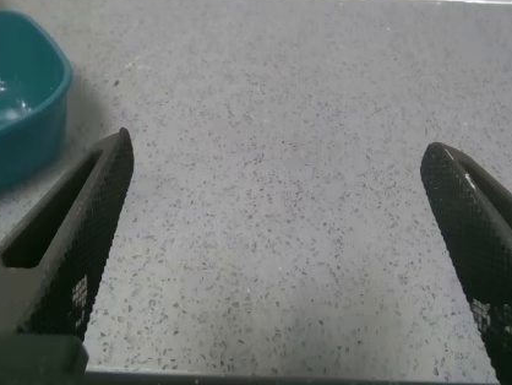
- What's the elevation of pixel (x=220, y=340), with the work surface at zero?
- 0.000 m
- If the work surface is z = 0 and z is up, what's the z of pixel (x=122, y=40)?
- 0.000 m
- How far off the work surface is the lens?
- 0.255 m
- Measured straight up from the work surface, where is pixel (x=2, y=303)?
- 0.192 m
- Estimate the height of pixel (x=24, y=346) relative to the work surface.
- 0.194 m
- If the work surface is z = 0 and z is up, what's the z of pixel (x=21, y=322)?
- 0.193 m
